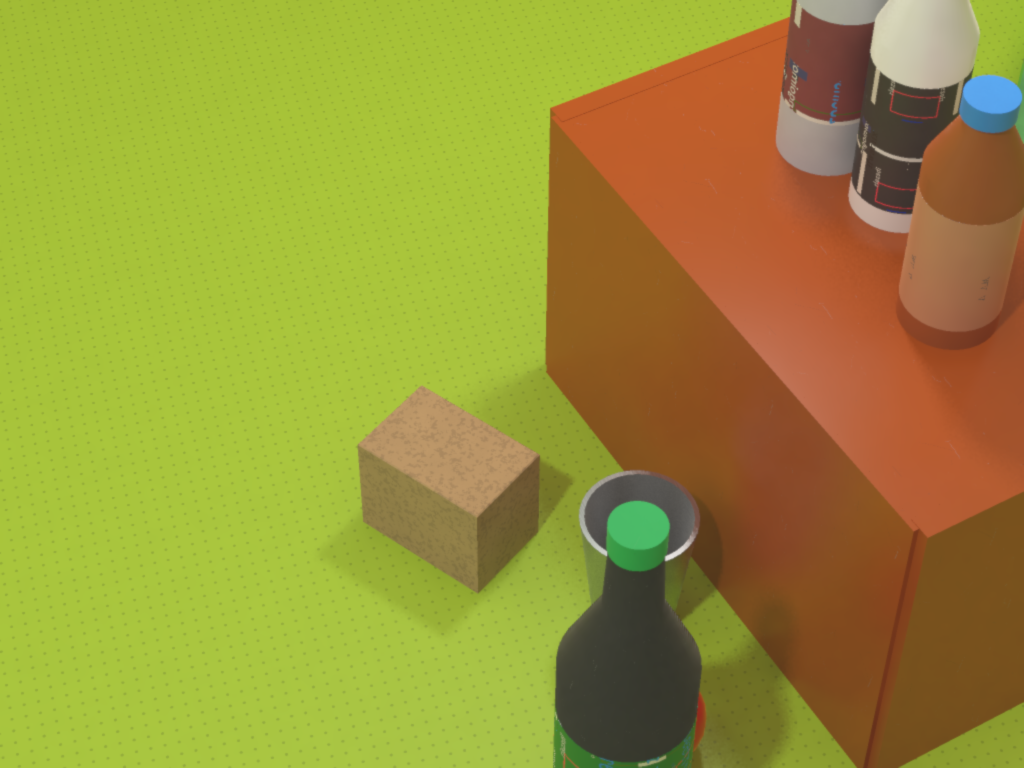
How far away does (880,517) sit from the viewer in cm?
121.6

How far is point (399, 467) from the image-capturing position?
141.8cm

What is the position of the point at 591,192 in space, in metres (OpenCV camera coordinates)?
(0.048, -0.117, 1.393)

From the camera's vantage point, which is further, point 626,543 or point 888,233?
point 888,233

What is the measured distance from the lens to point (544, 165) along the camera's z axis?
1.718 metres

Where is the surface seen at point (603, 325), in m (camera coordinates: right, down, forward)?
(0.058, -0.037, 1.455)

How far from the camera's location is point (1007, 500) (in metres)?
1.204

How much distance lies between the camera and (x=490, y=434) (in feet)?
4.710

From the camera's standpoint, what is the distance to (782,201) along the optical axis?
1.354m

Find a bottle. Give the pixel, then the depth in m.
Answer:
(628, 660), 1.149 m

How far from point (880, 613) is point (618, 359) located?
277 millimetres

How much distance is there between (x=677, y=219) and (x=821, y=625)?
0.252m

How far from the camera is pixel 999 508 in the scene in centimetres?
120.5

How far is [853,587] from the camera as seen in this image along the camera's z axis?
127.7 cm

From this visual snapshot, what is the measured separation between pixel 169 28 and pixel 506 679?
0.681 metres

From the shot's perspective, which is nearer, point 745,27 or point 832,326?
point 832,326

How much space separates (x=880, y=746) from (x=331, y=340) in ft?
1.623

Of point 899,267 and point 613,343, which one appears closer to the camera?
point 899,267
